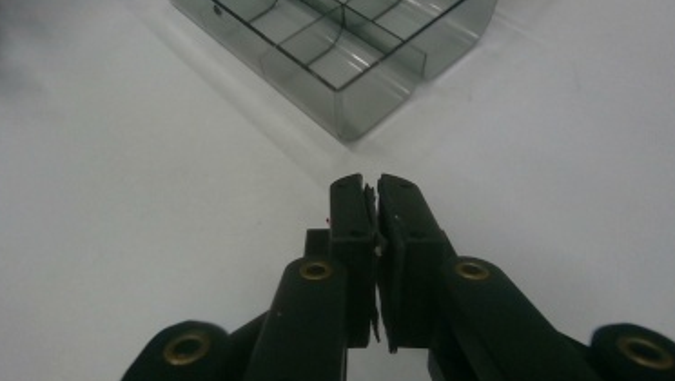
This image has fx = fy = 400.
[request] Compared with the spot at (361, 97), is the spot at (450, 78) closer to the camera?
[reply] nope
[request] is the spot at (77, 24) closer than 40 cm to the camera
[reply] yep
[request] Find the distance between the spot at (204, 225) and the camera. Measure in centimetres. Digits only.
[reply] 18.7
[request] At what distance from the camera does the spot at (207, 224) appear (centimetres)? Digits only.
[reply] 18.8
